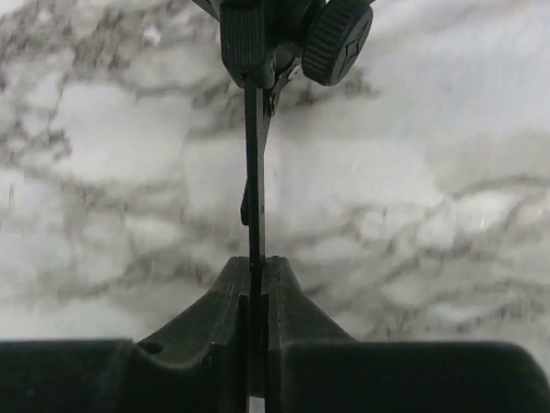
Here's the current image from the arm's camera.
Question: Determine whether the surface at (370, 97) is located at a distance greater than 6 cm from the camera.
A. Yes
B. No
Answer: A

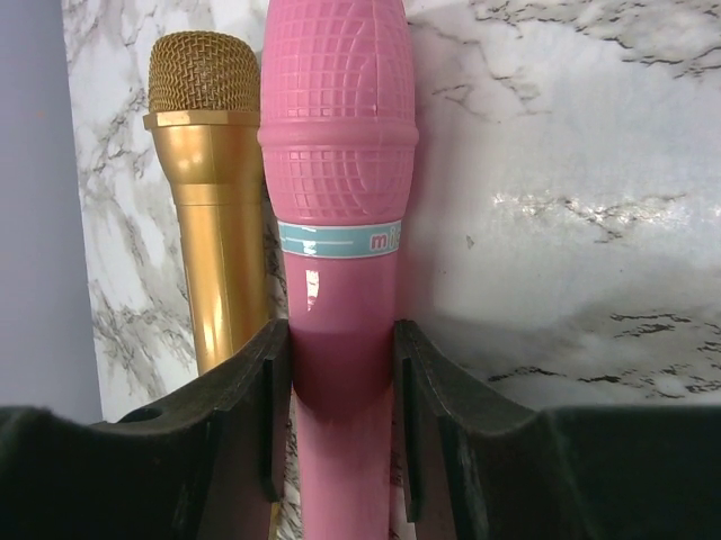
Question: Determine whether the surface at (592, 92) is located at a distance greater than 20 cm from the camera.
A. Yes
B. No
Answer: B

